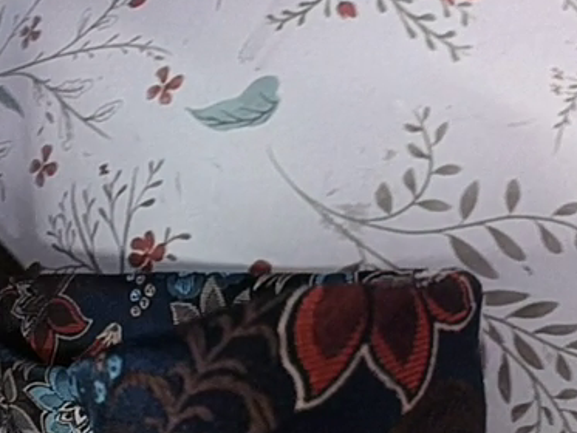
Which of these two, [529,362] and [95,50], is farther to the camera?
[95,50]

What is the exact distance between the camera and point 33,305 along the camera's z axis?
0.139 m

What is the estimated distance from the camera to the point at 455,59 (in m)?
0.118

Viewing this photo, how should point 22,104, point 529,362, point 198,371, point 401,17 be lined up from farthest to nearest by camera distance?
1. point 22,104
2. point 401,17
3. point 529,362
4. point 198,371

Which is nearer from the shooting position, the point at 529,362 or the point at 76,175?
the point at 529,362

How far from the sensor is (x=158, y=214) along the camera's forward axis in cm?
14.4

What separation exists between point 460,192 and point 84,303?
0.100 metres

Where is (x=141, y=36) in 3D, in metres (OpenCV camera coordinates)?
(-0.047, -0.058, 0.159)

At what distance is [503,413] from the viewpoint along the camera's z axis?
0.101 metres

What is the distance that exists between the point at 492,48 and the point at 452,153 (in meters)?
0.028

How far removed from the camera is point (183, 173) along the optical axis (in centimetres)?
14.3

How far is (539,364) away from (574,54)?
70 mm

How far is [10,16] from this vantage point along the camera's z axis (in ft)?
0.647

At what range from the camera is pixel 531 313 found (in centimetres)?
10.2

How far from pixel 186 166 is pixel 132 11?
0.064 m

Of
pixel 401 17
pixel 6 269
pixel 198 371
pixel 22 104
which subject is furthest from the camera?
pixel 22 104

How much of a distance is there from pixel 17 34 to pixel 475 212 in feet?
0.619

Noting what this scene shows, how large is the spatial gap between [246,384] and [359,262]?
61 millimetres

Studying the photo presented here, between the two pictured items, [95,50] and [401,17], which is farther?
[95,50]

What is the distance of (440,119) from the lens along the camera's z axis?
117 mm

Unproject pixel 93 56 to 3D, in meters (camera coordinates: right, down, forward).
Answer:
(-0.067, -0.055, 0.167)

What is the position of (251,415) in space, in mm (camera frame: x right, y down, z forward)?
(-5, 24, 62)

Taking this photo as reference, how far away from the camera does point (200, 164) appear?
141 mm
